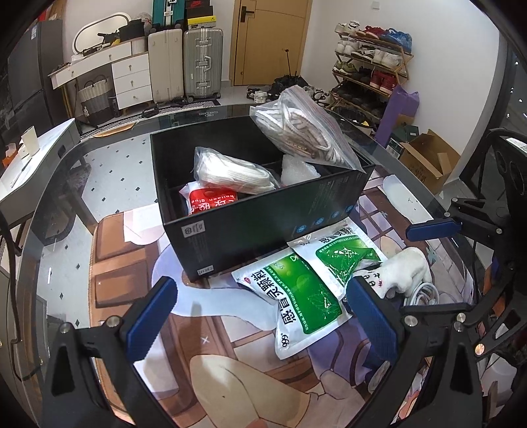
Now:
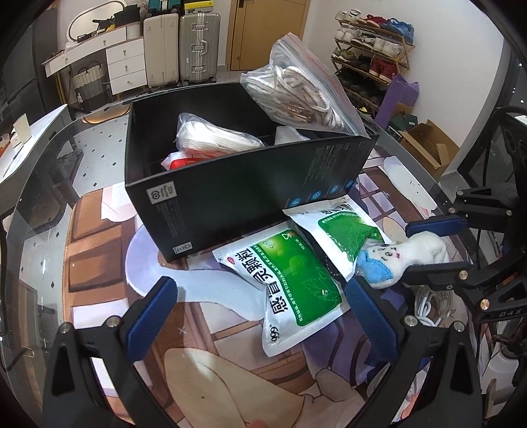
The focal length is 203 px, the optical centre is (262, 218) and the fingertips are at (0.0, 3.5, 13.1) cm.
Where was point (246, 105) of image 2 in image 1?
[255, 136]
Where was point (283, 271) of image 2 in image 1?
[292, 289]
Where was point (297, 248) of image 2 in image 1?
[303, 268]
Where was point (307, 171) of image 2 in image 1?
[311, 204]
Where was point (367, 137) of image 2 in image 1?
[363, 171]
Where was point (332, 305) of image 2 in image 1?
[333, 316]
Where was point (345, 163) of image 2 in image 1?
[345, 194]
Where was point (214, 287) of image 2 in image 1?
[232, 302]
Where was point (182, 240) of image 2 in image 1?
[206, 264]
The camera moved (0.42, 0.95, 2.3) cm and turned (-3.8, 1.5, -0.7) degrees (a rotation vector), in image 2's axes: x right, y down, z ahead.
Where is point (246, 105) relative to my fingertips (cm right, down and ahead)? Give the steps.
Same point in image 1: (255, 136)
Lens distortion: too large to triangulate
Depth by eye ≈ 18.3 cm
Right of the camera ≈ -1.6 cm
Down from the camera ≈ -11.6 cm
Offset = (right, down, depth) - fingertips = (-1.6, -11.6, 18.3) - (0.0, 3.5, 13.1) = (-1.6, -15.1, 5.2) cm
Between the fingers? no
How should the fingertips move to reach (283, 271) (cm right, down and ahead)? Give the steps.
Same point in image 1: (292, 289)
Lens distortion: small
Without the rotation = (292, 289) rotated by (3.8, -1.5, 0.7) degrees = (285, 274)
Disparity in y = 274 - 271 = 3 px, too small to triangulate
Depth by eye ≈ 11.9 cm
Right of the camera = (x - centre x) · depth / focal length = (283 - 262) · 11.9 / 203 = 1.2 cm
Down from the camera = (y - centre y) · depth / focal length = (271 - 218) · 11.9 / 203 = 3.1 cm
Offset = (right, down, depth) - fingertips = (1.2, 3.1, 11.9) - (0.0, 3.5, 13.1) = (1.2, -0.4, -1.2) cm
Between the fingers? yes
